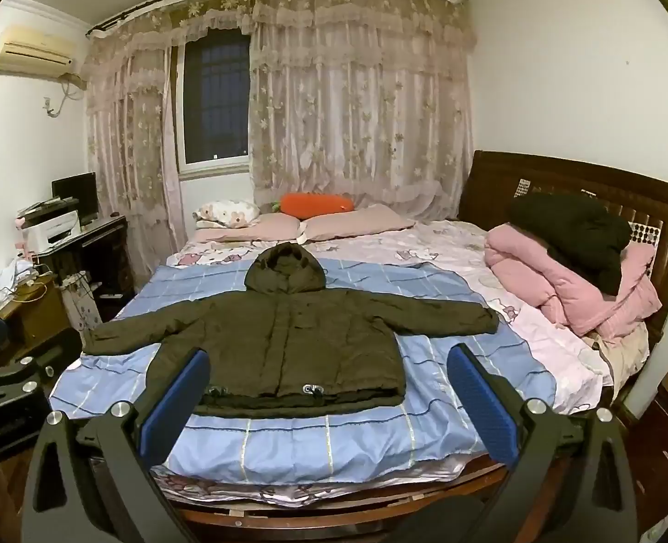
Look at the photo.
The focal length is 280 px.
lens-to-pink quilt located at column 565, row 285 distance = 27 inches.
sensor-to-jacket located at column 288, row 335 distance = 29 inches.
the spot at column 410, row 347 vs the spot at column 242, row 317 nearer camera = The spot at column 410, row 347.
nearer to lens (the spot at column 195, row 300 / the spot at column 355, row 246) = The spot at column 195, row 300.
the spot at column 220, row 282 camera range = 43 inches.
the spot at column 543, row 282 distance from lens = 31 inches.
